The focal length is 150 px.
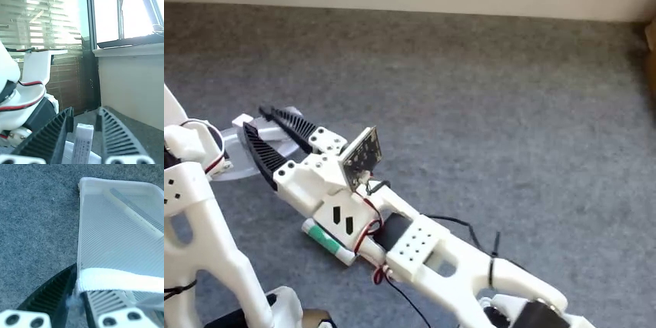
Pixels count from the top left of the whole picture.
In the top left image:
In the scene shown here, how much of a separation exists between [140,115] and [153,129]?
70mm

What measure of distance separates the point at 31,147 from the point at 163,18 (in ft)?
3.164

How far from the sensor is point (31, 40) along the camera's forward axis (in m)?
0.581

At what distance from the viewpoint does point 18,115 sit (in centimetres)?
17.4

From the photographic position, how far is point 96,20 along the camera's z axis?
2.260ft

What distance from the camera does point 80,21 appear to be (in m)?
0.674

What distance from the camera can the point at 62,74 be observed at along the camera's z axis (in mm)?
663

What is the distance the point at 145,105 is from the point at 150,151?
0.168 metres

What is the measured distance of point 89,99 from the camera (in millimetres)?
743

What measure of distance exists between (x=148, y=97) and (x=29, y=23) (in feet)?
1.627

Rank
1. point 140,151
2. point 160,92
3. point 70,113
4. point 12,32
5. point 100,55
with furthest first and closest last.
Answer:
point 100,55, point 12,32, point 160,92, point 70,113, point 140,151

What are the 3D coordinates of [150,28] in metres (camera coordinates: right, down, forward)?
(0.379, -0.295, 0.852)

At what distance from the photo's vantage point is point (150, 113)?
0.508 metres

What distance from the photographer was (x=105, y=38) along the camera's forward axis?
727 millimetres

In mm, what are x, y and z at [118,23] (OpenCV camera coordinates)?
(179, -287, 754)

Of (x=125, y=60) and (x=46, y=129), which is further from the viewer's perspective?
(x=125, y=60)

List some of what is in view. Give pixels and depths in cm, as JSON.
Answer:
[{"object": "small white block", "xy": [83, 143], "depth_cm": 12.7}]

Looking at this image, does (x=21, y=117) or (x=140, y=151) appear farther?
(x=21, y=117)
